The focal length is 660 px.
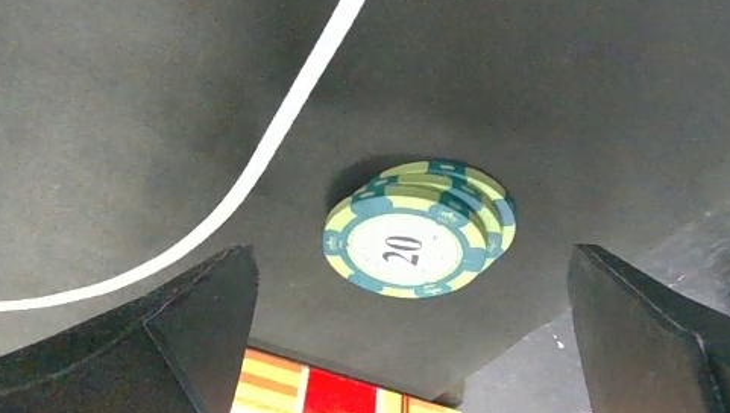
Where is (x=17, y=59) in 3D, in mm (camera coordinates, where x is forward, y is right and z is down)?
(143, -73, -31)

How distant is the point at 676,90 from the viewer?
0.417 feet

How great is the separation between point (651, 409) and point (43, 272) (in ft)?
0.582

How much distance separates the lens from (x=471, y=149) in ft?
0.482

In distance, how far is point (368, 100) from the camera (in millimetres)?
140

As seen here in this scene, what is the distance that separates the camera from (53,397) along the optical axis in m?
0.072

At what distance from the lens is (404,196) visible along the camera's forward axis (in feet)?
0.483

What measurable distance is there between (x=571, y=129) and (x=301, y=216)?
72 millimetres

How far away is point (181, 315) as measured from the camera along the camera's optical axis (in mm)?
106

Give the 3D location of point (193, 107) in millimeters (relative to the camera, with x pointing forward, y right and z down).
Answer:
(148, -38, -22)

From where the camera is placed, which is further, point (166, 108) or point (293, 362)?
point (293, 362)

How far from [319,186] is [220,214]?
0.098 feet

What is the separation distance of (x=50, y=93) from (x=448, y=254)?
9.7cm

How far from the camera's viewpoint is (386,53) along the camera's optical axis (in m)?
0.130

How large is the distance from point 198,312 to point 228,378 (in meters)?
0.023

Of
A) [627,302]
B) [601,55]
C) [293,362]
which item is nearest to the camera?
[627,302]

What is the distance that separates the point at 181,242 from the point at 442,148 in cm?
8.1

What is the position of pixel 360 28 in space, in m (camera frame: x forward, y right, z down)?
(0.126, -0.001, -0.035)

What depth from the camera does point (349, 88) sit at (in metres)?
0.138

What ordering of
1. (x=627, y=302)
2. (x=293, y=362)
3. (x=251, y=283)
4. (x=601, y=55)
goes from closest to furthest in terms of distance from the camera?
(x=627, y=302) → (x=601, y=55) → (x=251, y=283) → (x=293, y=362)

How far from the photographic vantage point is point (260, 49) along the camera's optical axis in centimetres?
13.3

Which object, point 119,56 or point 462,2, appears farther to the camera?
point 119,56
